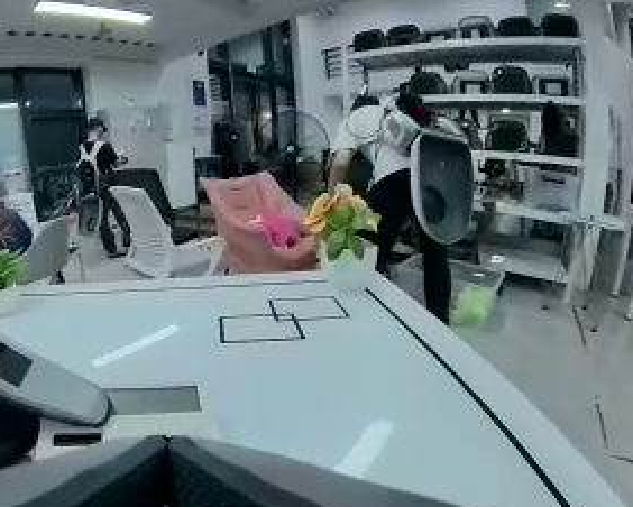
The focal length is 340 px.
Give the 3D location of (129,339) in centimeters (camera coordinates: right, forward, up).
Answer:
(-21.2, 34.4, -10.3)

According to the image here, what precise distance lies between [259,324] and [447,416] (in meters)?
0.23

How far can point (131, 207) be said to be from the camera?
155.6cm

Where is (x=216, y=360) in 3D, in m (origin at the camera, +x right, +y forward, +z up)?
(-0.097, 0.329, -0.111)

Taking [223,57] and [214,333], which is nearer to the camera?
[214,333]

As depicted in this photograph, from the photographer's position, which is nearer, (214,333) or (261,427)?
(261,427)

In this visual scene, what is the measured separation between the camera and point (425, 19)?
523.4 cm

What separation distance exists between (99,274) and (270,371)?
298.5cm

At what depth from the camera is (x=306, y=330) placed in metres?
0.41

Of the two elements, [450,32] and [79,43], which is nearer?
[450,32]

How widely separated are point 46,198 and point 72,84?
5.655 feet

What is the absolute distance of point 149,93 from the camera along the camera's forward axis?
4349 mm

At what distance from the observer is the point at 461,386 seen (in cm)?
32.4

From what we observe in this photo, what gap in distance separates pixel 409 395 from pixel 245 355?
0.16 m

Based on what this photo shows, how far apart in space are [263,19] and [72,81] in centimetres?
273.2

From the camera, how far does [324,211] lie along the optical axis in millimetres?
502

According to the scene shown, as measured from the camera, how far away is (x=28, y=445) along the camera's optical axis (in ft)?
0.45

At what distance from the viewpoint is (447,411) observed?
289mm

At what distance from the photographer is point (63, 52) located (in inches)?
125.58

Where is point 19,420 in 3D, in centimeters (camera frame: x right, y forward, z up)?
(-17.0, 13.5, -10.5)

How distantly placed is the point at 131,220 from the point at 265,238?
772 millimetres

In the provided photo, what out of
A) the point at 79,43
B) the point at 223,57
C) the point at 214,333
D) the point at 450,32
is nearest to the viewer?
the point at 214,333

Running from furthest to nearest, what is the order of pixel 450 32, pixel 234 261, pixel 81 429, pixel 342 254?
pixel 450 32 > pixel 234 261 > pixel 342 254 > pixel 81 429
